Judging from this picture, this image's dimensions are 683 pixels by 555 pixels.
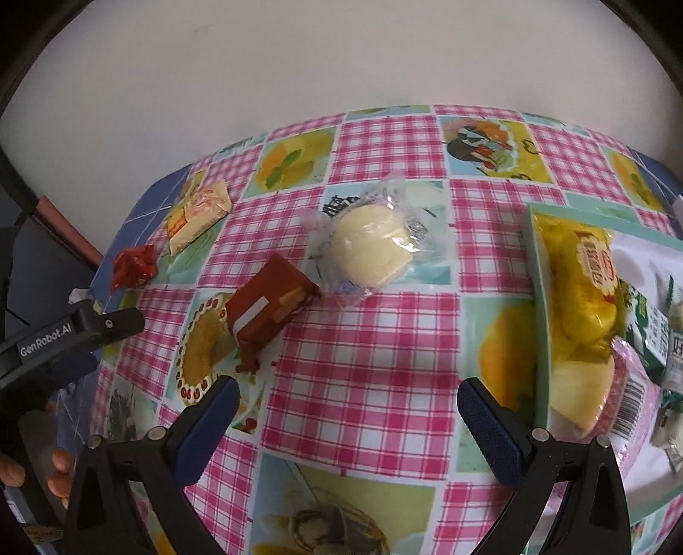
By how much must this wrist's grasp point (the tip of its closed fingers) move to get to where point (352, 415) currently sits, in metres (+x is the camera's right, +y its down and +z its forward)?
(0.003, 0.035, 0.023)

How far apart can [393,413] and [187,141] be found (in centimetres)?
58.9

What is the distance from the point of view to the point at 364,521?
117mm

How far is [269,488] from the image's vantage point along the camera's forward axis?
5.50 inches

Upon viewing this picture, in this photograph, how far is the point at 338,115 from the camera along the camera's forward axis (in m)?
0.32

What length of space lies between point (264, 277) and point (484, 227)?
0.18m

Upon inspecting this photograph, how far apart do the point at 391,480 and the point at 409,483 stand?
1.1cm

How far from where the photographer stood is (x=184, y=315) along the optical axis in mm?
235

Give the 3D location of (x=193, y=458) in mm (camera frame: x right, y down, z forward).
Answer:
(-48, 50, 62)

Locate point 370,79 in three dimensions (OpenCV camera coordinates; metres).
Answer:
(0.034, -0.304, 0.267)

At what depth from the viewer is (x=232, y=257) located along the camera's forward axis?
25.1cm

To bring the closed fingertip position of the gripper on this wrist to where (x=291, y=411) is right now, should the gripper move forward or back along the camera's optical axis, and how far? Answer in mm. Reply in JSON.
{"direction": "forward", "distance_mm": 34}

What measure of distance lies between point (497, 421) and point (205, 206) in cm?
32.5

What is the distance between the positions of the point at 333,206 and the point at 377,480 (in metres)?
0.23

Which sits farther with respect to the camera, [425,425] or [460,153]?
[460,153]

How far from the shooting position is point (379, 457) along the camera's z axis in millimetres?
136

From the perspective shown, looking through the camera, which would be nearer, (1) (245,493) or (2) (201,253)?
(1) (245,493)

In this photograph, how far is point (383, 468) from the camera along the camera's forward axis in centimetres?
13.2

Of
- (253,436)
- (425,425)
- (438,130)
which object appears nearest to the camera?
(425,425)

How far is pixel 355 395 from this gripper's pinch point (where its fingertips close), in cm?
3.8

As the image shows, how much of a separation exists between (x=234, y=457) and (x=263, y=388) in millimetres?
59

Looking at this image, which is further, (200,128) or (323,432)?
(200,128)

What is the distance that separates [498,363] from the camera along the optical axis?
14.1 cm

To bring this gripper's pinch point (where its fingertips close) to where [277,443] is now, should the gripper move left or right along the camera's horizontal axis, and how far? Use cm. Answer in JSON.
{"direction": "left", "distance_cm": 4.7}

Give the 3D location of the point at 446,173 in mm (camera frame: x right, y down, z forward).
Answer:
(99, -124, 223)

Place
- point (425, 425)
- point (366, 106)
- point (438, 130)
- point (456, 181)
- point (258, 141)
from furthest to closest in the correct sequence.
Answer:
point (258, 141) > point (366, 106) > point (438, 130) > point (456, 181) > point (425, 425)

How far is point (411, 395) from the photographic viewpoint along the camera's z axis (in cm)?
14.9
